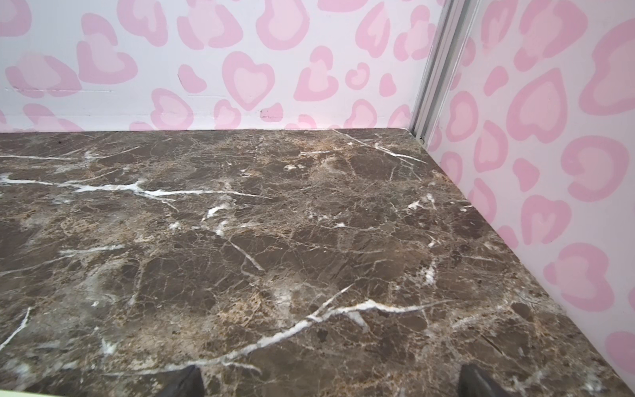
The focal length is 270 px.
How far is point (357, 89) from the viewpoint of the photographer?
0.438 metres

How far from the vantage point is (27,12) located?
1.070 ft

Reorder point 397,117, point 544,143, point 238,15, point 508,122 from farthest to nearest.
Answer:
point 397,117, point 238,15, point 508,122, point 544,143

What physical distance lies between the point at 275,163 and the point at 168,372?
234mm

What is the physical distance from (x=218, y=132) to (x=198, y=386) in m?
0.356

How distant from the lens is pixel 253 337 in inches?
7.34

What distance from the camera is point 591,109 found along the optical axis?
0.244 meters

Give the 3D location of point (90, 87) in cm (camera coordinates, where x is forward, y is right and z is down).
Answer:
(37.7, -30.1, -13.8)

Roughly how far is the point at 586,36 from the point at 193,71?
1.479 ft

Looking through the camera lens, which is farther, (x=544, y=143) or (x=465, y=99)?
(x=465, y=99)

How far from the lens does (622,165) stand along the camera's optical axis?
0.728 feet

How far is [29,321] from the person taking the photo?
187mm

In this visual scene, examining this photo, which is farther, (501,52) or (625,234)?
(501,52)

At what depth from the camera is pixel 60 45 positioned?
0.348 meters

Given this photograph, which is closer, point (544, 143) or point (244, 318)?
point (244, 318)

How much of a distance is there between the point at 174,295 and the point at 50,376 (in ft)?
0.240

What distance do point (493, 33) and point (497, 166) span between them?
0.533 feet

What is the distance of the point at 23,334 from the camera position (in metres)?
0.181

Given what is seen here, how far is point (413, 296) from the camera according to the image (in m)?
0.217

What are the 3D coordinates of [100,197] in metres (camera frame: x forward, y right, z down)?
(0.281, -0.218, 0.000)

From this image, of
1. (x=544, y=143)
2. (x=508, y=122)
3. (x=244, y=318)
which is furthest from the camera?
(x=508, y=122)

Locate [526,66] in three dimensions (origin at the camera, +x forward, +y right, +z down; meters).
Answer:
(0.305, 0.245, -0.144)

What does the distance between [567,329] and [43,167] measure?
53.2 centimetres
